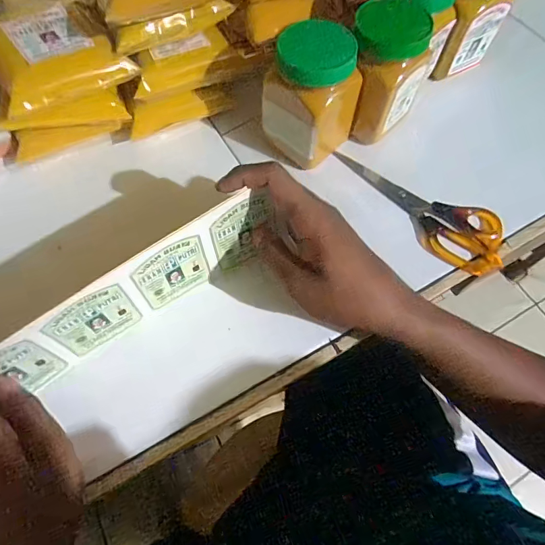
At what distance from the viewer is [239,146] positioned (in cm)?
40.0

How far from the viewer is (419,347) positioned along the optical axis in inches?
11.17

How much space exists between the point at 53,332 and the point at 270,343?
0.397 meters

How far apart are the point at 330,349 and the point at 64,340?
193 millimetres

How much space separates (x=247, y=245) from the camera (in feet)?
1.058

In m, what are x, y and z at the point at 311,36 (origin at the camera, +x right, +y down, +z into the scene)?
(0.031, -0.193, 0.325)

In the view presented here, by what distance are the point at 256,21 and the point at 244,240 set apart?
21.7 cm

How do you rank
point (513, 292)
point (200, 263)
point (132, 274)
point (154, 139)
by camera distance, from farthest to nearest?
point (513, 292)
point (154, 139)
point (200, 263)
point (132, 274)

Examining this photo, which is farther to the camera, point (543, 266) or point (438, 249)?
point (543, 266)

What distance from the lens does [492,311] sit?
1229mm

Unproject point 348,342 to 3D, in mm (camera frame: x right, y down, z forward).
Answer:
(59, 54, 321)

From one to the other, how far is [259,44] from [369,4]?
10.5 cm

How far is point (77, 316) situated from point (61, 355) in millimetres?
45

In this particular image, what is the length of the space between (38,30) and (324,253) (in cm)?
30.5

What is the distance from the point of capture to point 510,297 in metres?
1.194

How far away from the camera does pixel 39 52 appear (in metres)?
0.316

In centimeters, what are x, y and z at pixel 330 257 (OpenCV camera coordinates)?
(3.8, -1.0, 27.0)

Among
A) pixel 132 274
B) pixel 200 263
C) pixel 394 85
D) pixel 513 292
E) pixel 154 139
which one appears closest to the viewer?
pixel 132 274

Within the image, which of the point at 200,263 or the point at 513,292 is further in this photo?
the point at 513,292

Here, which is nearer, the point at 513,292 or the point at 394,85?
the point at 394,85

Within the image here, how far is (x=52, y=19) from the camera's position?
336 mm

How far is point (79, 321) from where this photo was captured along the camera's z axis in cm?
27.0

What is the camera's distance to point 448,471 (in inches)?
17.29
